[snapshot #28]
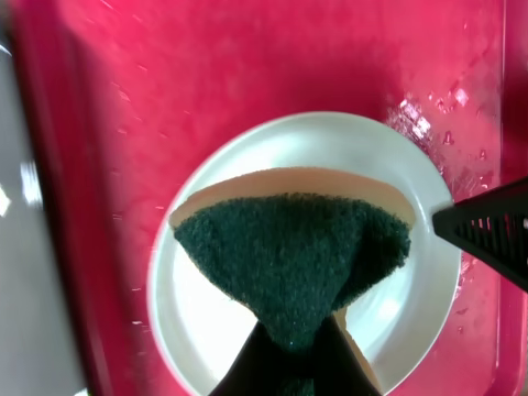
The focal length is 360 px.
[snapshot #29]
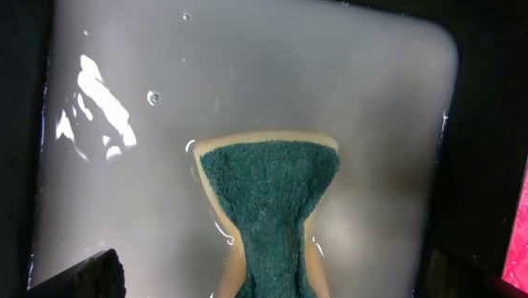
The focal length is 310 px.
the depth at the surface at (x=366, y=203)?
Approx. 0.141 metres
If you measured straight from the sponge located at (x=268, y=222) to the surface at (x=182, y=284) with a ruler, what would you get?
Approx. 0.062 metres
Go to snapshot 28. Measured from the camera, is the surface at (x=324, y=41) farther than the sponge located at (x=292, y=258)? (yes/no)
Yes
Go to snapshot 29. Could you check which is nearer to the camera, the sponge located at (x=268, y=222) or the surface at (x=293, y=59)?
The sponge located at (x=268, y=222)
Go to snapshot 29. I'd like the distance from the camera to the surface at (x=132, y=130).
Approx. 0.130 metres
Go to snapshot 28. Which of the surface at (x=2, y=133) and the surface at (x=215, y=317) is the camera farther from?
The surface at (x=215, y=317)
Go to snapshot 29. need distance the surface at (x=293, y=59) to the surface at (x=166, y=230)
Approx. 0.092 metres
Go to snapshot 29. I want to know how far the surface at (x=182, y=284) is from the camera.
Approx. 0.138 metres
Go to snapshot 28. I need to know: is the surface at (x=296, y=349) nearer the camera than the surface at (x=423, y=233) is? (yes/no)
Yes
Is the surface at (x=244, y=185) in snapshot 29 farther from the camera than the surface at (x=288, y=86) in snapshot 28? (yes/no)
No
